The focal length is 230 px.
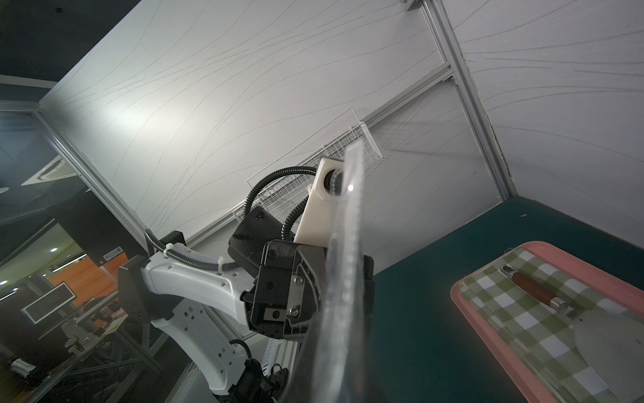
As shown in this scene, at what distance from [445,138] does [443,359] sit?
1.600 ft

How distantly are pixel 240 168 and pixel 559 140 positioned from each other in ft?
2.357

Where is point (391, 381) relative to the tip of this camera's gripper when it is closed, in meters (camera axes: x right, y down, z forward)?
(0.123, 0.276, 0.337)

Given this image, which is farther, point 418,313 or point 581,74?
point 418,313

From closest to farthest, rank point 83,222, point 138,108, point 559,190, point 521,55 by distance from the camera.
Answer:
point 521,55, point 559,190, point 138,108, point 83,222

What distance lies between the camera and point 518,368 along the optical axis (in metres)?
0.340

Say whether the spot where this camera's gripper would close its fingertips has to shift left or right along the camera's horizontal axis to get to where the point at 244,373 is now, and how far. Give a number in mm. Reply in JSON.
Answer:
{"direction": "left", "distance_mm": 176}

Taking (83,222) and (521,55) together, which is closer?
(521,55)

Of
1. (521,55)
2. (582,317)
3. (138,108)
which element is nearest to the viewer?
(582,317)

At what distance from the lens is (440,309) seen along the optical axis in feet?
1.628

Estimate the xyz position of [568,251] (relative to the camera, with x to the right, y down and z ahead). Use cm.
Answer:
(47.5, 10.0, 44.4)

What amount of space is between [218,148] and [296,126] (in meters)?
0.221

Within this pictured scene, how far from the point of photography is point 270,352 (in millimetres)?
686

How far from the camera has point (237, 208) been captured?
643 millimetres

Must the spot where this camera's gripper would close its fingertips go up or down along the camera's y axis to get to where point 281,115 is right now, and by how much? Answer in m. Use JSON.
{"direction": "up", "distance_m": 0.252}

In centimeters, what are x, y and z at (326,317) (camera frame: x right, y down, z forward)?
(0.0, 6.0, 12.2)

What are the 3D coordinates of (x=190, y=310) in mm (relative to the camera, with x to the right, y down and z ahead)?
(-241, 186, 400)

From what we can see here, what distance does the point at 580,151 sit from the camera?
1.358ft

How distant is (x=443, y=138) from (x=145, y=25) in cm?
79.2

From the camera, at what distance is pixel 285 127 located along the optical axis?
0.599 meters

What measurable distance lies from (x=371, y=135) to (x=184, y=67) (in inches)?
19.66

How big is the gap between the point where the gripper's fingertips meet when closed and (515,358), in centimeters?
42.8

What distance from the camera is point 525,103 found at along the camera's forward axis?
466 millimetres

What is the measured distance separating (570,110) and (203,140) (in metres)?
0.787

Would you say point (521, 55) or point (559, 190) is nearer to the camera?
point (521, 55)

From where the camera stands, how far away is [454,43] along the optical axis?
1.783 ft

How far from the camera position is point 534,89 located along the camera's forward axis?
0.430m
